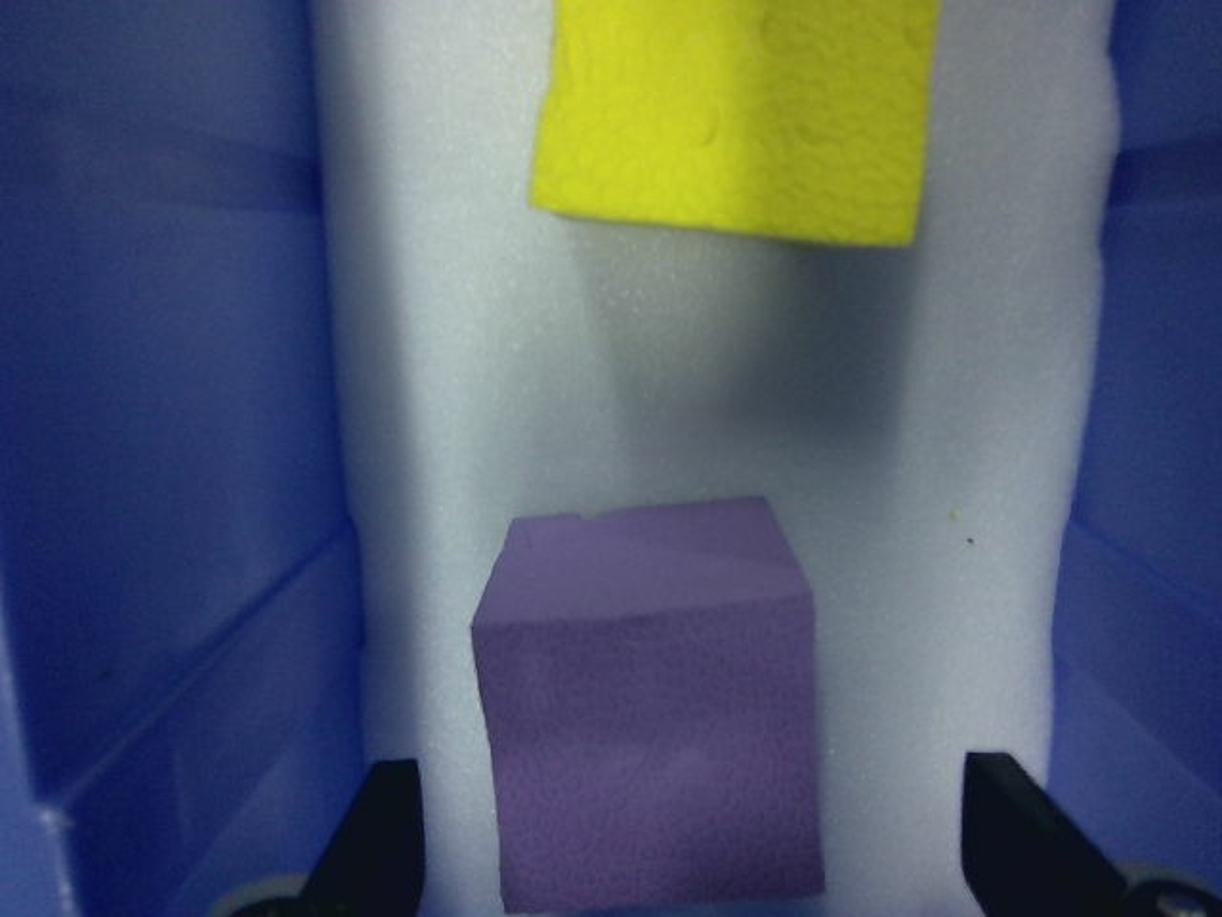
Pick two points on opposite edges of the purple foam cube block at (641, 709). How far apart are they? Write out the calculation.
Actual span: about 5.7 cm
Opposite edges: (485, 723), (816, 694)
Apparent span = sqrt((816 - 485)^2 + (723 - 694)^2) = 332 px
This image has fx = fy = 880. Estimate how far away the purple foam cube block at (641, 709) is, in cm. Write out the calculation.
Depth = focal length * actual span / apparent span = 880 * 5.7 / 332 = 15.1 cm
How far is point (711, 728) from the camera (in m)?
0.151
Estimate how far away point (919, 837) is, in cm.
21.9
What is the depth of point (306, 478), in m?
0.187
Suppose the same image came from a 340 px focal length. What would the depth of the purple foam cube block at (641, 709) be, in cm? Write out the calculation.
Depth = focal length * actual span / apparent span = 340 * 5.7 / 332 = 5.8 cm
